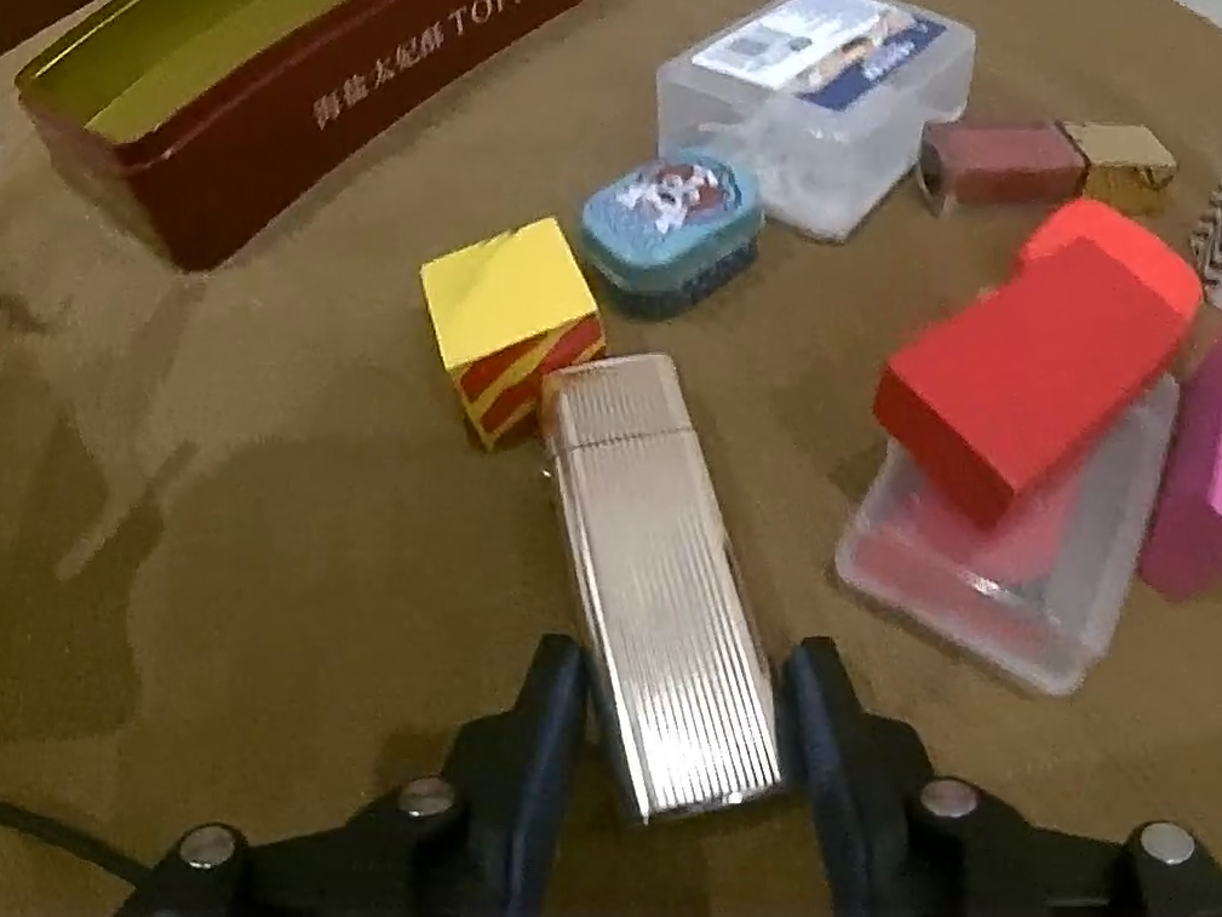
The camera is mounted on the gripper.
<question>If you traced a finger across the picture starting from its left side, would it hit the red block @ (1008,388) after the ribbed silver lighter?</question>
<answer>yes</answer>
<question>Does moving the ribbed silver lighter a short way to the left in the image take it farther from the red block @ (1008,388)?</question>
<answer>yes</answer>
